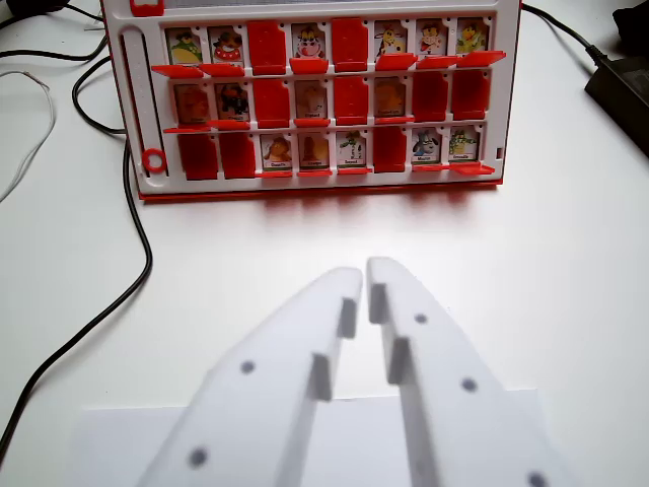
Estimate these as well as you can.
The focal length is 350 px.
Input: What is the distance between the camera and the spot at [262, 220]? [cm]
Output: 29
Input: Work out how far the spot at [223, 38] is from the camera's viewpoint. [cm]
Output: 27
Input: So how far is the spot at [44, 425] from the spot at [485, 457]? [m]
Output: 0.28
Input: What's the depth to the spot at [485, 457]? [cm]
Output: 5
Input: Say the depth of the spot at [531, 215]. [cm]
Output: 29
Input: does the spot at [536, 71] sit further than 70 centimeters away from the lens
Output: no
